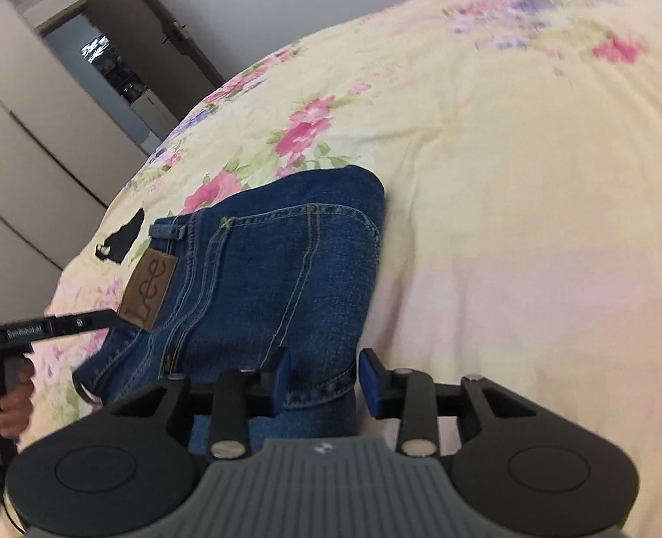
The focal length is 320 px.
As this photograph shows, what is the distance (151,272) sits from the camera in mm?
259

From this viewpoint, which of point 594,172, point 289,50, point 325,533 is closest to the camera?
point 325,533

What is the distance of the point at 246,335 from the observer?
0.186 meters

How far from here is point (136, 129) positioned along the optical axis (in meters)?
3.331

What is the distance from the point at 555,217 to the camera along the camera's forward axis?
0.160 m

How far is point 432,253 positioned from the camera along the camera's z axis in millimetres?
193

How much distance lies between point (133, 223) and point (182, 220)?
368 millimetres

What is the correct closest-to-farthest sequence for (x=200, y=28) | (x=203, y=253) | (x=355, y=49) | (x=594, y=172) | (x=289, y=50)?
(x=594, y=172) → (x=203, y=253) → (x=355, y=49) → (x=289, y=50) → (x=200, y=28)

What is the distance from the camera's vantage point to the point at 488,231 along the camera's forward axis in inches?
7.12

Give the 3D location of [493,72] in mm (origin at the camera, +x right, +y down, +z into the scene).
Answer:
(176, -213, 270)

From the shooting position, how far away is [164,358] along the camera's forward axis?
7.90 inches

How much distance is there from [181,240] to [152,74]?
2724mm

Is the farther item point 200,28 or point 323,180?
point 200,28

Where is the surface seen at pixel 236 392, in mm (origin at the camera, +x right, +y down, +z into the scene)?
(-25, 33, 79)

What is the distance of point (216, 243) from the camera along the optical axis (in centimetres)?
22.7

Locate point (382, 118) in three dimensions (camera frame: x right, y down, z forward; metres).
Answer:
(0.053, -0.155, 0.306)

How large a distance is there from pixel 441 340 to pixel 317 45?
78.8cm

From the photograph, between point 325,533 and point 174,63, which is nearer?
point 325,533

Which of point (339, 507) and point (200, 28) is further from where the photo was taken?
point (200, 28)

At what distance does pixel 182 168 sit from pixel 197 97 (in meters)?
2.132

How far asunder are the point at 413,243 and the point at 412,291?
0.116 ft

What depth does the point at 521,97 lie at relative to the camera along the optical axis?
228 millimetres

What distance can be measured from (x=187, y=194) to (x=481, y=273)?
437 millimetres
